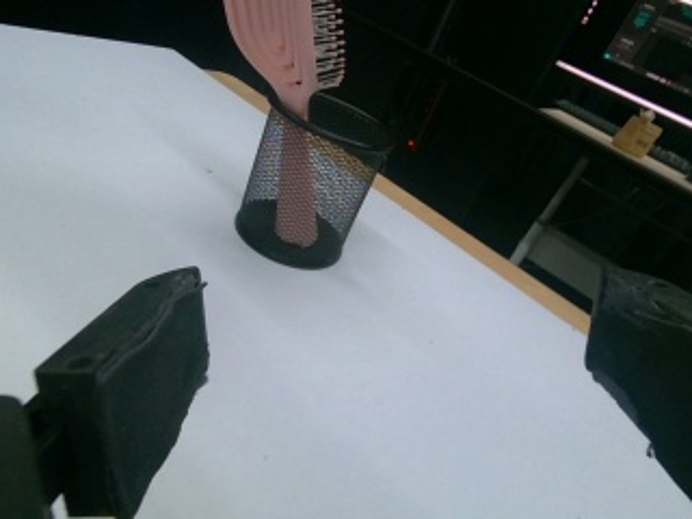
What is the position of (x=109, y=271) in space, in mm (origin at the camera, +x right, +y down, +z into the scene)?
(-129, 6, 259)

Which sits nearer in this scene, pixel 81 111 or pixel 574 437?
pixel 574 437

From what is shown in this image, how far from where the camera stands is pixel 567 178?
1551 mm

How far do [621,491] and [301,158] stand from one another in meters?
0.274

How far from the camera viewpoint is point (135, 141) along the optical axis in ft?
1.273

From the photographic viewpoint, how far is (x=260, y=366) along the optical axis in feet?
0.802

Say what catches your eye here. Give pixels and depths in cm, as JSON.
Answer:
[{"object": "brush", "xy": [293, 65], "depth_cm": 25.4}]

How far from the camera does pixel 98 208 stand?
300mm

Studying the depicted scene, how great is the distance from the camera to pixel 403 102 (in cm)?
195.2

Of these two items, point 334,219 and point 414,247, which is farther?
point 414,247

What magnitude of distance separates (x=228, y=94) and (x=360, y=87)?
113.2 centimetres

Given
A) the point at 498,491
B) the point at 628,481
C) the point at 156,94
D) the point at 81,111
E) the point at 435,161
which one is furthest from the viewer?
the point at 435,161

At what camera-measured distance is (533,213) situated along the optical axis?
1661 mm

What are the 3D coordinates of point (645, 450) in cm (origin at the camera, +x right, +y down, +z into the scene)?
(20.1, 12.9, 30.9)

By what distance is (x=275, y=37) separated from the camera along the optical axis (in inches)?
9.86

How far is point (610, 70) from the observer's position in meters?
1.411

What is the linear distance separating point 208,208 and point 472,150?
1.577m

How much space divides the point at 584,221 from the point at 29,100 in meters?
1.649
